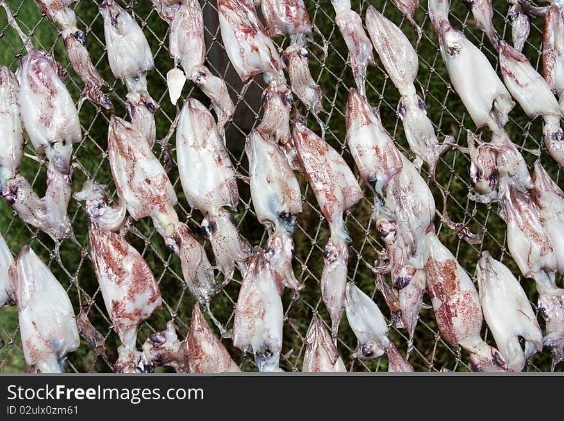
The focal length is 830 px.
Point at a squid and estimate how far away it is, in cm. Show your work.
Position in the image: (331, 206)
Opposite edges: (298, 119), (335, 334)
Size in pixels = √((335 - 298)² + (334 - 119)²) = 218 px
Physical size ≈ 19.0 cm
Distance from the camera = focal length · physical size / size in pixels = 830 · 19.0 / 218 = 72.3 cm
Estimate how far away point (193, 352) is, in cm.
70.6
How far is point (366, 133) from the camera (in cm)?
73.0
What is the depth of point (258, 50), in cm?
74.0
